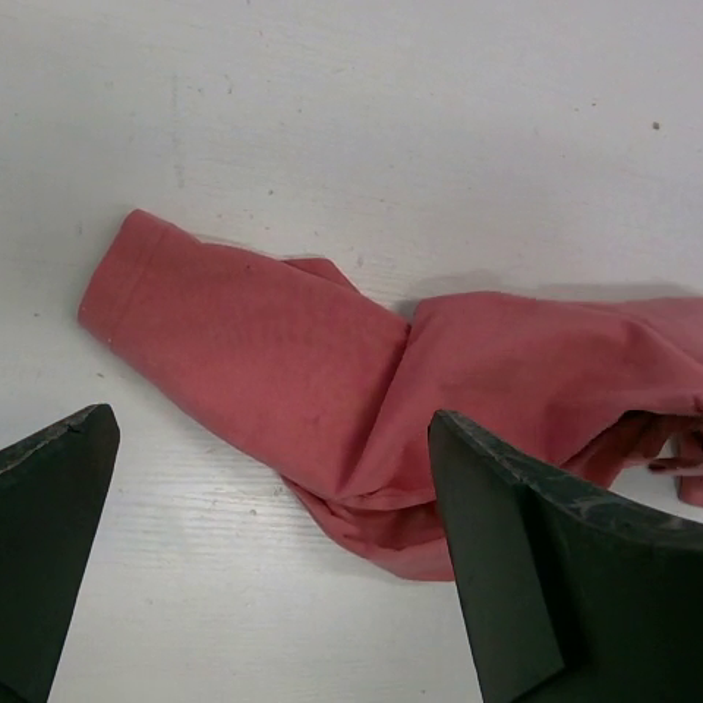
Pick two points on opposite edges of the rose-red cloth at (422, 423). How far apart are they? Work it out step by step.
Actual size ~ 16.9 cm
Opposite edges: (399, 574), (442, 298)
Apparent size = sqrt((442 - 399)**2 + (574 - 298)**2) = 279 px
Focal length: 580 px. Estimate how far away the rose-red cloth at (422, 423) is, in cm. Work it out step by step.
Depth = focal length * actual size / apparent size = 580 * 16.9 / 279 = 35.1 cm
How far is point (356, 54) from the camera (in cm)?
35.5
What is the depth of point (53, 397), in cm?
32.0
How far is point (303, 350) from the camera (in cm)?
32.5
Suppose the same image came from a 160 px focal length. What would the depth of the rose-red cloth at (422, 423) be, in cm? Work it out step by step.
Depth = focal length * actual size / apparent size = 160 * 16.9 / 279 = 9.7 cm
